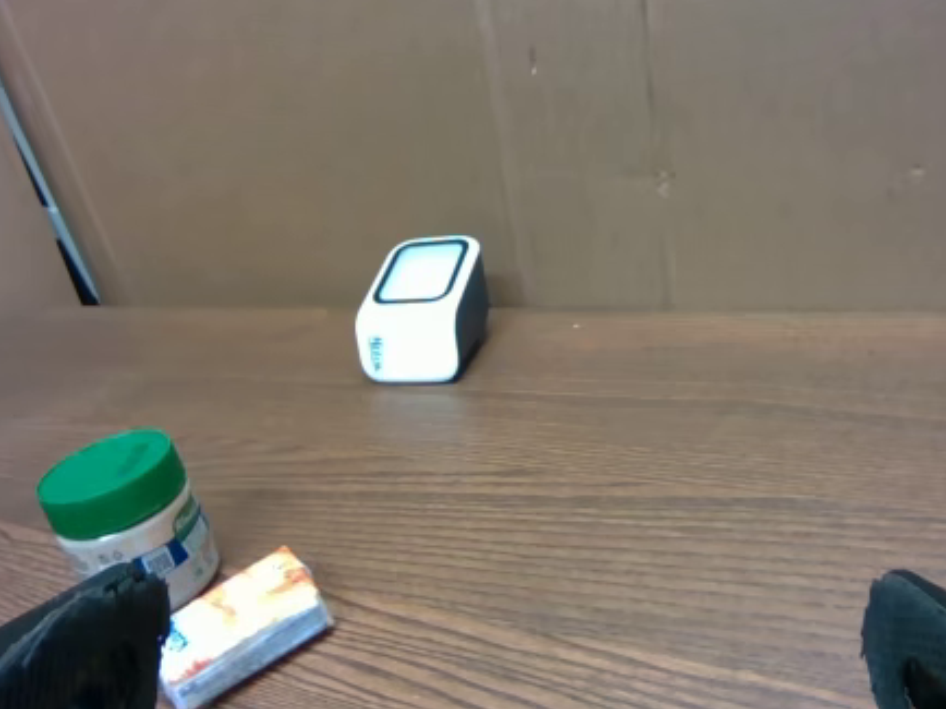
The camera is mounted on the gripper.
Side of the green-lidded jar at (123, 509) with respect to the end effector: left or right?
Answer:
Left
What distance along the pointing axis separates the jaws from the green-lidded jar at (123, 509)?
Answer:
205 mm
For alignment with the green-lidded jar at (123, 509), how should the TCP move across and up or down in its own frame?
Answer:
Left: 200 mm, down: 144 mm
